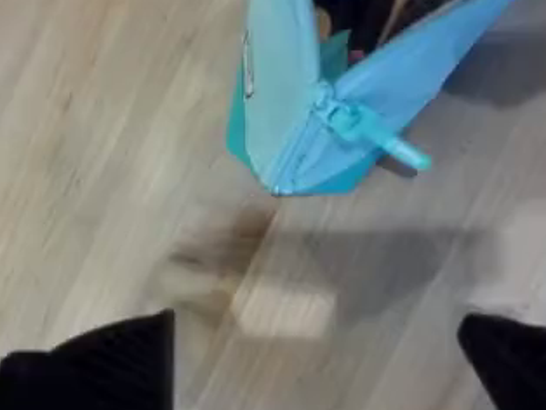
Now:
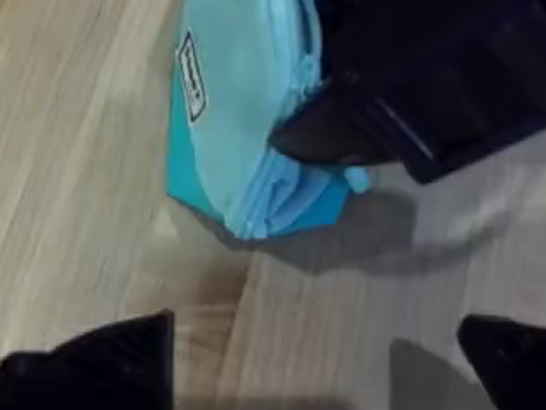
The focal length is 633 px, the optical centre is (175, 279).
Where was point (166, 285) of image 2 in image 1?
[211, 217]
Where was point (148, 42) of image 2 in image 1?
[236, 11]
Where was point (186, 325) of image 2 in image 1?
[220, 253]
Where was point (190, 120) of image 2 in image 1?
[245, 97]
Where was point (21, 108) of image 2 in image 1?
[130, 61]
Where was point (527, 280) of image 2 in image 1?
[503, 259]
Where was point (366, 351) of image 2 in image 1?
[350, 291]
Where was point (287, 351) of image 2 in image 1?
[290, 280]
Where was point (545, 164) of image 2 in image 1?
out of view
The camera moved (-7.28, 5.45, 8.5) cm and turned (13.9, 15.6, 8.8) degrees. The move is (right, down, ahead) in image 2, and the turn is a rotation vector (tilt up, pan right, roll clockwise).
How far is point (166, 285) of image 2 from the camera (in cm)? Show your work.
In image 1: (211, 217)
Lens distortion: small
With the camera's turn undone = (211, 217) rotated by (-13.9, -15.6, -8.8) degrees = (38, 381)
Shift in x = 38 − 166 = -128 px
Pixels from centre = 38 − 175 = -137 px
Depth = (focal length × move right − pixels from centre × move ahead) ÷ shift = (633 × (-7.28) − (-137) × 8.5) ÷ (-128) = (-4608.24 − (-1164.5)) ÷ (-128) = -3443.74 ÷ (-128) = 26.9 cm
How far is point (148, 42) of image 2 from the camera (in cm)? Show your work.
In image 1: (236, 11)
Lens distortion: small
With the camera's turn undone = (236, 11) rotated by (-13.9, -15.6, -8.8) degrees = (35, 183)
Shift in y = 183 − 42 = 141 px
Pixels from centre = 183 − 279 = -96 px
Depth = (focal length × move down − pixels from centre × move ahead) ÷ shift = (633 × 5.45 − (-96) × 8.5) ÷ 141 = (3449.85 − (-816)) ÷ 141 = 4265.85 ÷ 141 = 30.3 cm
